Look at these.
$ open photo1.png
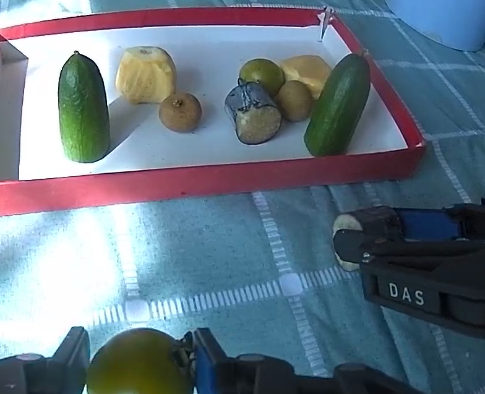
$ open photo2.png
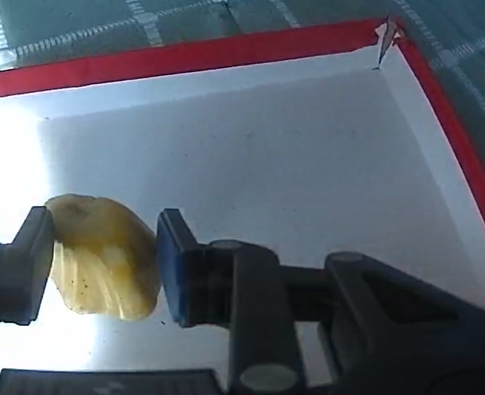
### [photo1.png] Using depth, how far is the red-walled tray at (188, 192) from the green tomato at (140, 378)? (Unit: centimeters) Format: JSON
{"result_cm": 16.9}

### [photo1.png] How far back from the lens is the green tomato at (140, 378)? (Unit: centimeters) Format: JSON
{"result_cm": 12.4}

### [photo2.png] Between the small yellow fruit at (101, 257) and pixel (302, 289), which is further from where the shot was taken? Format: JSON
{"result": "small yellow fruit at (101, 257)"}

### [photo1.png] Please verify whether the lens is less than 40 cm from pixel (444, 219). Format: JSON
{"result": true}

